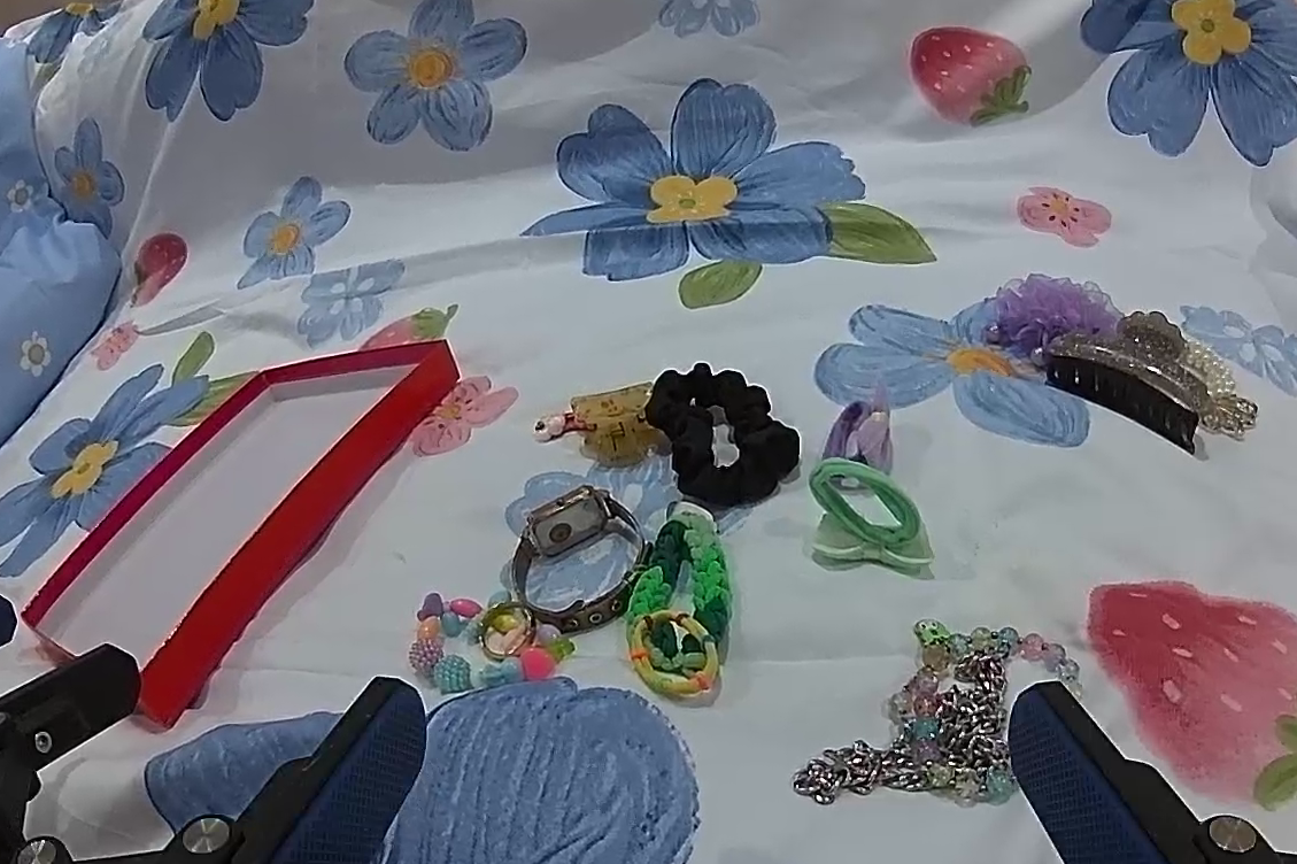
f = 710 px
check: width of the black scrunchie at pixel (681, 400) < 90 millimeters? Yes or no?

yes

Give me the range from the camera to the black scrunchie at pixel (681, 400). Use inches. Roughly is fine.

Roughly 13 inches from the viewpoint.

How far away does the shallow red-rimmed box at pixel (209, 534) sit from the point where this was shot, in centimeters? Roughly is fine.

Somewhere near 35 centimeters.

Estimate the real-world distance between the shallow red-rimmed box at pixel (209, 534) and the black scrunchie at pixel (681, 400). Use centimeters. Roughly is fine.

Approximately 30 centimeters.

